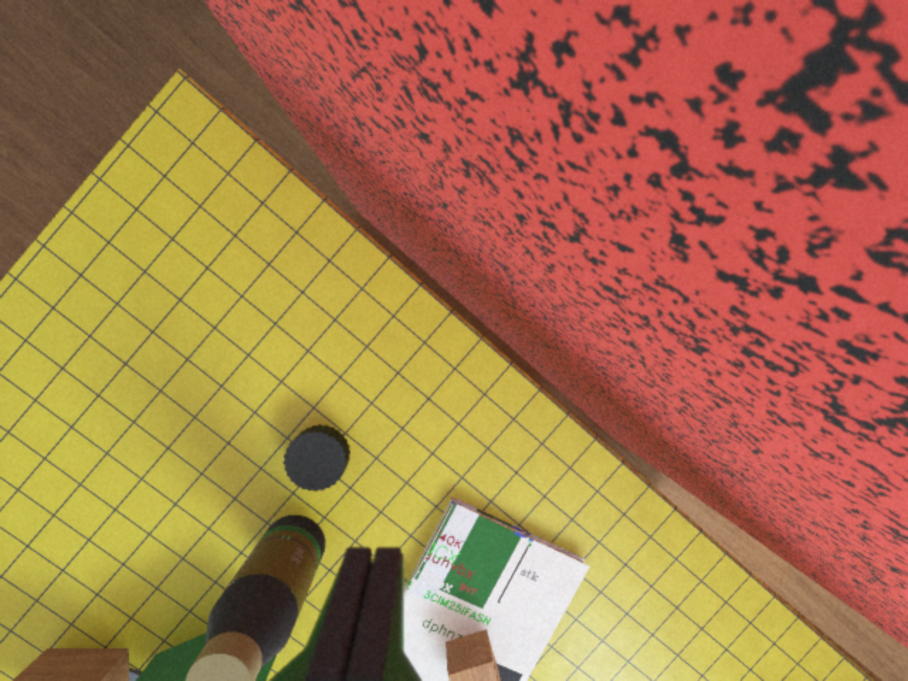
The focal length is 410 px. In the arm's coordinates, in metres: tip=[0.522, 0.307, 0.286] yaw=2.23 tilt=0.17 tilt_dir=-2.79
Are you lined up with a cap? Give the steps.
Cap: pixel (317, 457)
Going straight down, the gripper lands at: (410, 385)
Error right in the picture: about -0.064 m
Error up in the picture: about -0.047 m
Picture right, in the arm's axes = (cos(yaw), sin(yaw)) = (cos(2.23), sin(2.23)) = (-0.612, 0.790)
Picture up, in the arm's axes = (-sin(yaw), cos(yaw)) = (-0.790, -0.612)
Move = error right * picture right + error up * picture up = -0.064 * (-0.612, 0.790) + (-0.047) * (-0.790, -0.612) = (0.076, -0.022) m
Target = tip + move = (0.522, 0.307) + (0.076, -0.022) = (0.598, 0.285) m
Length of the move = sqrt(0.076^2 + (-0.022)^2) = 0.079 m
Lined up (within 0.02 m)? 0.079 >= 0.02, so no
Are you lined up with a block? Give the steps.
Block: pixel (471, 659)
Going straight down, the gripper lands at: (410, 385)
Error right in the picture: about 0.043 m
Error up in the picture: about -0.191 m
Picture right, in the arm's axes = (cos(yaw), sin(yaw)) = (cos(2.23), sin(2.23)) = (-0.612, 0.790)
Picture up, in the arm's axes = (-sin(yaw), cos(yaw)) = (-0.790, -0.612)
Move = error right * picture right + error up * picture up = 0.043 * (-0.612, 0.790) + (-0.191) * (-0.790, -0.612) = (0.125, 0.151) m
Target = tip + move = (0.522, 0.307) + (0.125, 0.151) = (0.647, 0.458) m
Length of the move = sqrt(0.125^2 + 0.151^2) = 0.196 m
Lined up (within 0.02 m)? 0.196 >= 0.02, so no
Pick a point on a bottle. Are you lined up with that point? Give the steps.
Bottle: pixel (261, 602)
Going straight down, the gripper lands at: (410, 385)
Error right in the picture: about -0.077 m
Error up in the picture: about -0.101 m
Picture right, in the arm's axes = (cos(yaw), sin(yaw)) = (cos(2.23), sin(2.23)) = (-0.612, 0.790)
Picture up, in the arm's axes = (-sin(yaw), cos(yaw)) = (-0.790, -0.612)
Move = error right * picture right + error up * picture up = -0.077 * (-0.612, 0.790) + (-0.101) * (-0.790, -0.612) = (0.127, 0.001) m
Target = tip + move = (0.522, 0.307) + (0.127, 0.001) = (0.649, 0.308) m
Length of the move = sqrt(0.127^2 + 0.001^2) = 0.127 m
Lined up (within 0.02 m)? 0.127 >= 0.02, so no
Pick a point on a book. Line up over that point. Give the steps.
Book: pixel (487, 592)
Going straight down, the gripper lands at: (410, 385)
Error right in the picture: about 0.058 m
Error up in the picture: about -0.157 m
Picture right, in the arm's axes = (cos(yaw), sin(yaw)) = (cos(2.23), sin(2.23)) = (-0.612, 0.790)
Picture up, in the arm's axes = (-sin(yaw), cos(yaw)) = (-0.790, -0.612)
Move = error right * picture right + error up * picture up = 0.058 * (-0.612, 0.790) + (-0.157) * (-0.790, -0.612) = (0.089, 0.142) m
Target = tip + move = (0.522, 0.307) + (0.089, 0.142) = (0.611, 0.449) m
Length of the move = sqrt(0.089^2 + 0.142^2) = 0.168 m
Lined up before the move (within 0.02 m)? 0.168 >= 0.02, so no
